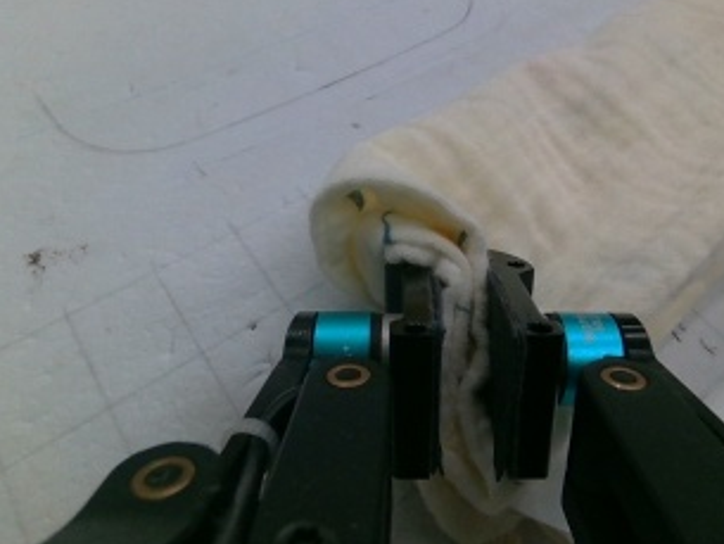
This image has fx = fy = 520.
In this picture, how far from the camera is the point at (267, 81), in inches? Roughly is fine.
6 in

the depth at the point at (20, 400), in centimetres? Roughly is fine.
11 cm

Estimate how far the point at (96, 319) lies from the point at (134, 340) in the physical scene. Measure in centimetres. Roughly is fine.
1 cm

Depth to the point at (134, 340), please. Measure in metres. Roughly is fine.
0.11 m

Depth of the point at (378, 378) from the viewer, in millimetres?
70 mm

